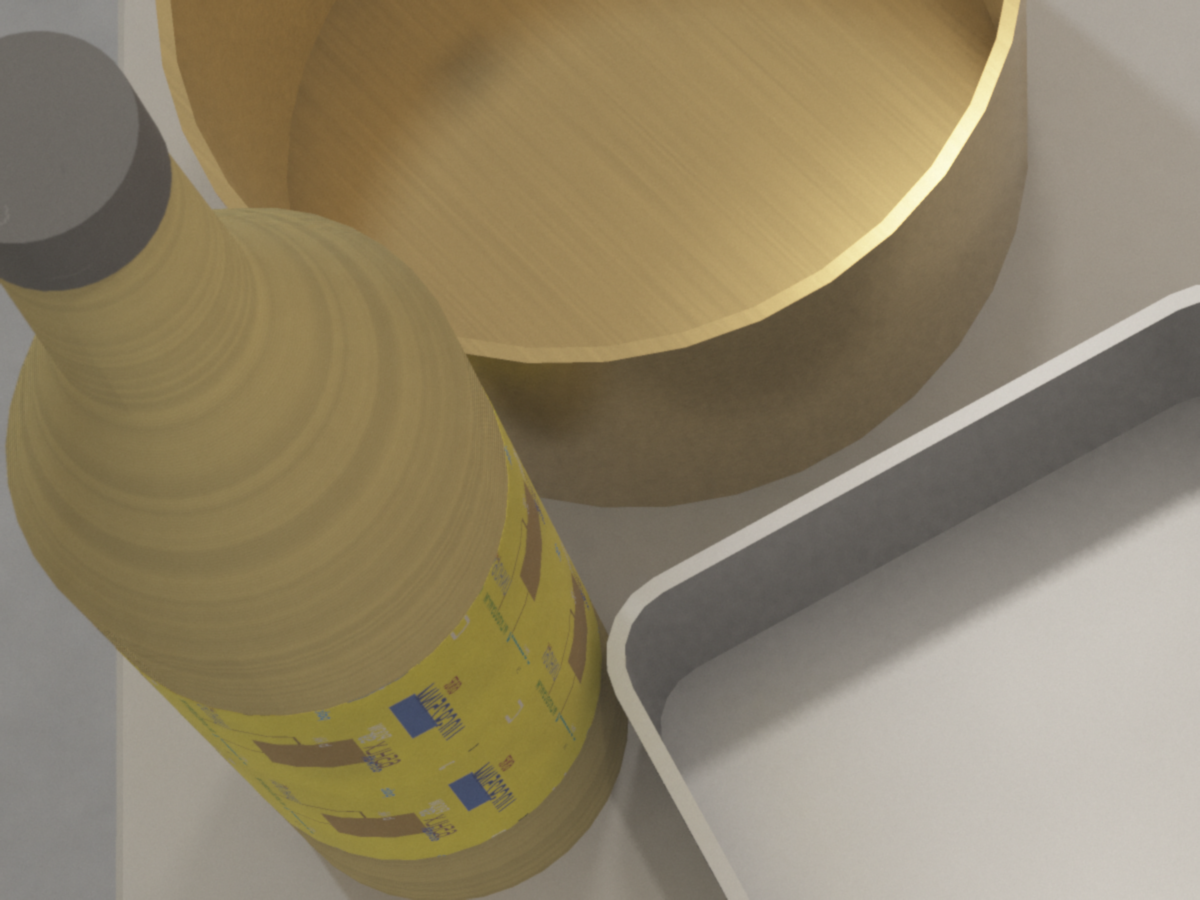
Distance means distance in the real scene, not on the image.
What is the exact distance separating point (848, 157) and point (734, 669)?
11.5 cm

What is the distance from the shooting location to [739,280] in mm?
767

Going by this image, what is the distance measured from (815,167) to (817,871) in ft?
0.50

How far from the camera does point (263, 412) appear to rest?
0.53m

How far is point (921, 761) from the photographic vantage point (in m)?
0.73

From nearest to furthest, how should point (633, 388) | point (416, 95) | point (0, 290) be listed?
point (633, 388) < point (416, 95) < point (0, 290)

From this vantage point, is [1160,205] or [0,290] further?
[0,290]

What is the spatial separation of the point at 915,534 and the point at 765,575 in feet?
0.13

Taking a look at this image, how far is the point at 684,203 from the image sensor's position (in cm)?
77.5

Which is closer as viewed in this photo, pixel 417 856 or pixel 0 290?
pixel 417 856

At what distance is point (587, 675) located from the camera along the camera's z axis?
690 millimetres

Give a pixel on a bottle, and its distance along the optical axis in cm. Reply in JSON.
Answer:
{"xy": [291, 502], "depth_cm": 54.2}

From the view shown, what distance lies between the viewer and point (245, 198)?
0.72 metres

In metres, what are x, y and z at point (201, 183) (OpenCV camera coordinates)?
(-0.088, -0.059, 0.797)

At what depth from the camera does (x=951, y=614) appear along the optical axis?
0.74m

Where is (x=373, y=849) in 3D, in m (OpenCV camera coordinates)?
(-0.043, 0.077, 0.692)

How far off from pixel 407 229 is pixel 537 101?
0.04 meters

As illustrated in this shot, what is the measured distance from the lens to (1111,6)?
780 millimetres
